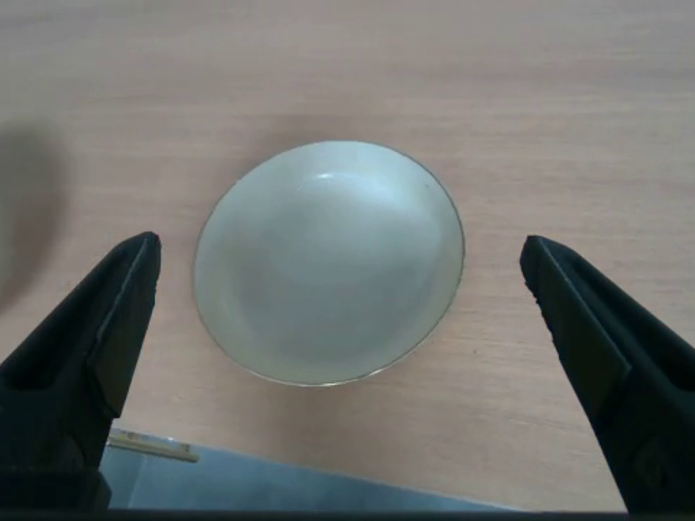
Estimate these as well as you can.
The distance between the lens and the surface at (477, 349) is 24.3 cm.
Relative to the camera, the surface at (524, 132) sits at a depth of 31.4 cm.
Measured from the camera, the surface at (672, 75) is 32.3 cm away.
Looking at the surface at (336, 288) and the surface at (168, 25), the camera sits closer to the surface at (336, 288).
